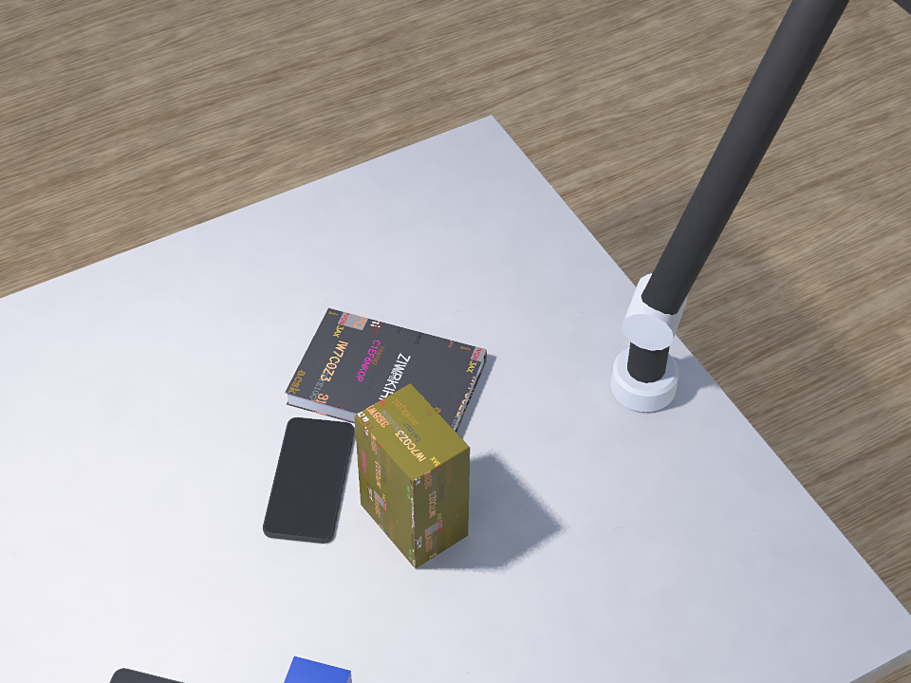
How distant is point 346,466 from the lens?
5.390 ft

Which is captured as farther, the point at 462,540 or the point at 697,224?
the point at 462,540

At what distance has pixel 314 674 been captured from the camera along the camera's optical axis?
1.44 meters

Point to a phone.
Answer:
[308, 480]

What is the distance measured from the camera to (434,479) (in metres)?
1.48

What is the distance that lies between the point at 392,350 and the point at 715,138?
141.7cm

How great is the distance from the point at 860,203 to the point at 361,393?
1470mm

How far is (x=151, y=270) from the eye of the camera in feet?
5.99

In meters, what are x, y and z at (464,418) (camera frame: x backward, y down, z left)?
(-1.691, 0.083, -0.010)

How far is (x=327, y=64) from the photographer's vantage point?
3.10 m

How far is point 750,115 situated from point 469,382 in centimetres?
47.2

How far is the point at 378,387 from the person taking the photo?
1691 millimetres

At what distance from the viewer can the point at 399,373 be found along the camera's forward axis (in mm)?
1703

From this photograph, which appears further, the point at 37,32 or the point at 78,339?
the point at 37,32

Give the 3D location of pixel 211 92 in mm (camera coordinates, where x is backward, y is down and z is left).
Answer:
(-3042, -478, 469)

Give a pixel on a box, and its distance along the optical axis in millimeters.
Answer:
(413, 474), 1459 millimeters

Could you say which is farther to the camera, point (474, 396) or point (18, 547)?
point (474, 396)

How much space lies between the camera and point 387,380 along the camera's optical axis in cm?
169.6

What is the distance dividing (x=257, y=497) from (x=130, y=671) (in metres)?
0.23
